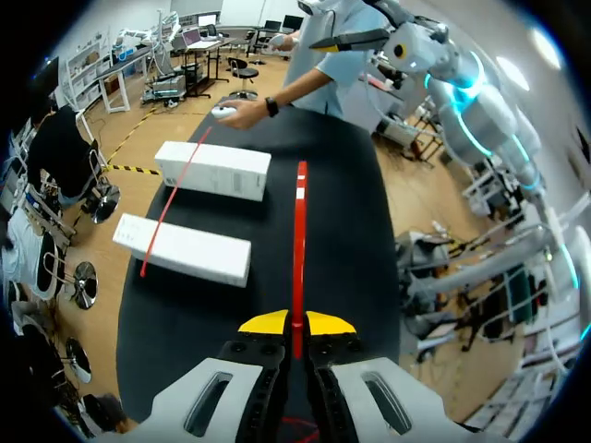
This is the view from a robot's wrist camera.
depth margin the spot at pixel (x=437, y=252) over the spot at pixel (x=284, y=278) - 76 cm
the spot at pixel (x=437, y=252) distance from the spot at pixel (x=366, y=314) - 114 cm
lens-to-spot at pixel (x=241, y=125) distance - 45 cm
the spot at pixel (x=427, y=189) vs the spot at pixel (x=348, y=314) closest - the spot at pixel (x=348, y=314)
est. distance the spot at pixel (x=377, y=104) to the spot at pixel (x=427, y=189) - 131 cm
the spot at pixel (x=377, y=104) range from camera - 146 cm
